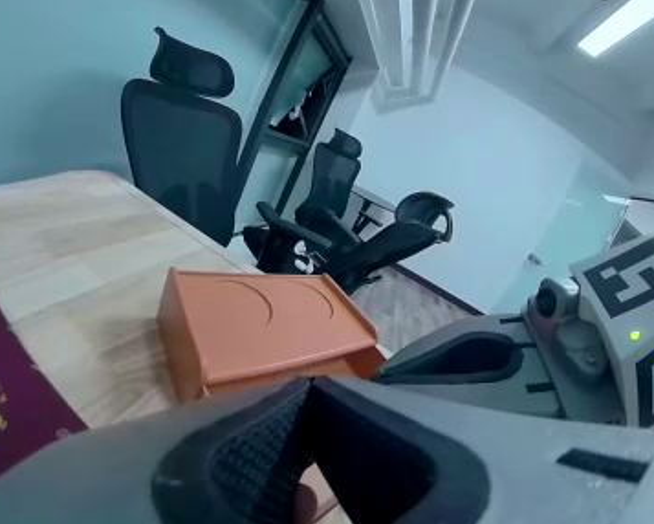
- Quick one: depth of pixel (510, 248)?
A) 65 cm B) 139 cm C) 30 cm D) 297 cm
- D
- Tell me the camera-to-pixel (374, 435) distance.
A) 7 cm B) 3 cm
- A
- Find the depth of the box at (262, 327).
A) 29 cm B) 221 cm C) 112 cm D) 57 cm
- A
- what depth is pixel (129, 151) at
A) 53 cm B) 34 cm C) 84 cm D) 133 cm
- A
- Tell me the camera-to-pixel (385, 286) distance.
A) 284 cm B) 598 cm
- A
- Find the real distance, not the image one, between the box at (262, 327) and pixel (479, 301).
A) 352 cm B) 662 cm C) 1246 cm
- A
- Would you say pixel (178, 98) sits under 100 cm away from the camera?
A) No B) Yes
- B
